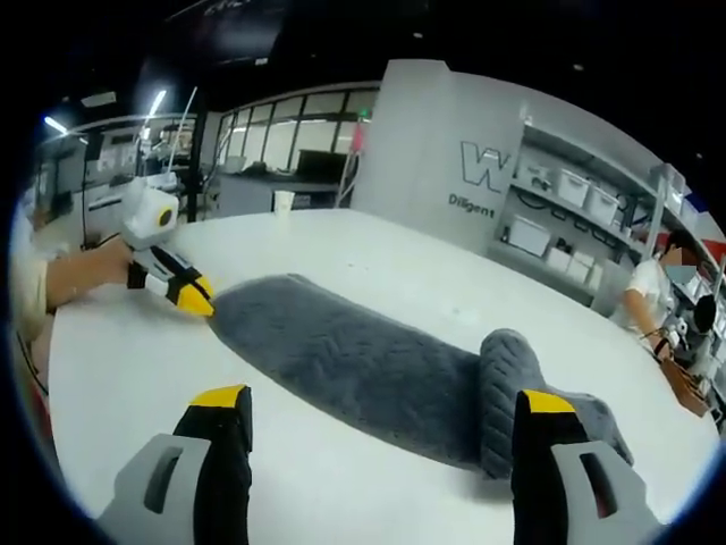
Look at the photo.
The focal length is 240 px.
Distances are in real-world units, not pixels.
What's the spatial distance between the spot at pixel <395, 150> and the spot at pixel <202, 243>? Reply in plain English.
A straight line from the spot at pixel <395, 150> to the spot at pixel <202, 243> would be 2.591 m long.
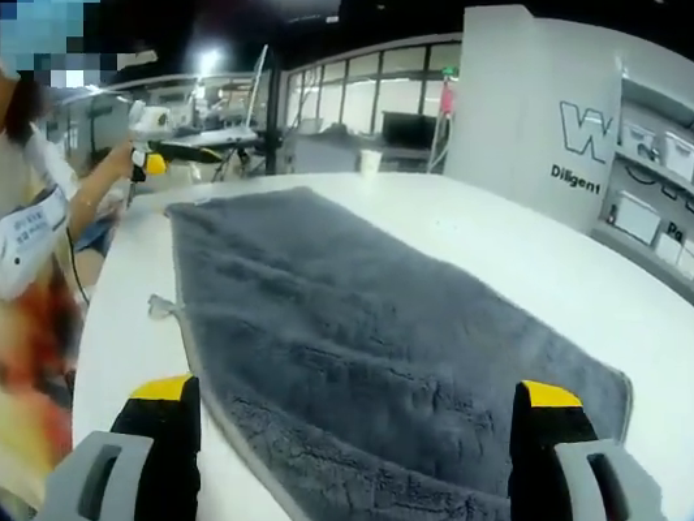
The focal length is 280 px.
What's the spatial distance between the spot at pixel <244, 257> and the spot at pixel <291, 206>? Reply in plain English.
A straight line from the spot at pixel <244, 257> to the spot at pixel <291, 206> would be 0.203 m long.
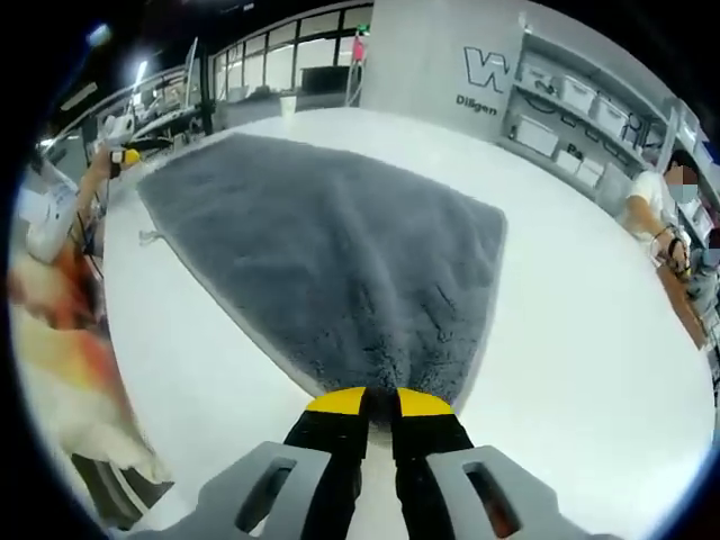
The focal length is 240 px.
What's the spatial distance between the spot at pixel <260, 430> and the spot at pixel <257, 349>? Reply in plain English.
A straight line from the spot at pixel <260, 430> to the spot at pixel <257, 349> would be 0.054 m long.
